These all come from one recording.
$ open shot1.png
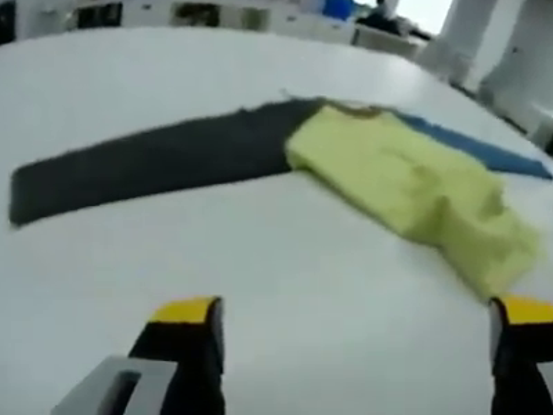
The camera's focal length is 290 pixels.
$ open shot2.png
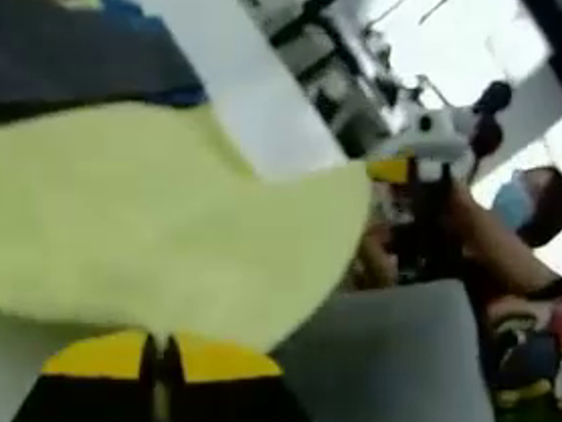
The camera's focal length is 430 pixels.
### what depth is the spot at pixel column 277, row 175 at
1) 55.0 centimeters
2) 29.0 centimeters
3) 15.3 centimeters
1

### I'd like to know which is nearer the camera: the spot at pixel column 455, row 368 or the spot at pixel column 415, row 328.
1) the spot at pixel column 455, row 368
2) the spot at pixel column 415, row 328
1

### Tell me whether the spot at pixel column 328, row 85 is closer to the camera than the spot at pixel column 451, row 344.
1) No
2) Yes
1

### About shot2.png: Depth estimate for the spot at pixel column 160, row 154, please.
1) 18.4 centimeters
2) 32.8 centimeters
2

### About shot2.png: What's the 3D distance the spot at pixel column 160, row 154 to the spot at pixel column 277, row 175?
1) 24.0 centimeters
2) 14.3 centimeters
1

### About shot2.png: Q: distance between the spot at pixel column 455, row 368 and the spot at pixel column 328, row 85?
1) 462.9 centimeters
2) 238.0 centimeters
2

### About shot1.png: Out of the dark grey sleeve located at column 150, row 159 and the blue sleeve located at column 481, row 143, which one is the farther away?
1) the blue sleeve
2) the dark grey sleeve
1

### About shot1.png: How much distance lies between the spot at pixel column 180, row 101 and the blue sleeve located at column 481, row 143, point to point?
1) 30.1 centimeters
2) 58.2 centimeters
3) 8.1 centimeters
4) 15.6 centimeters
2

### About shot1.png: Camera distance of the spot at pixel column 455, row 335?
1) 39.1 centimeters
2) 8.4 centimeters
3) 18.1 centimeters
3

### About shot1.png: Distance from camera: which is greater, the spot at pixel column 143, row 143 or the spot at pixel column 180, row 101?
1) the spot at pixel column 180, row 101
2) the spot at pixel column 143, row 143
1

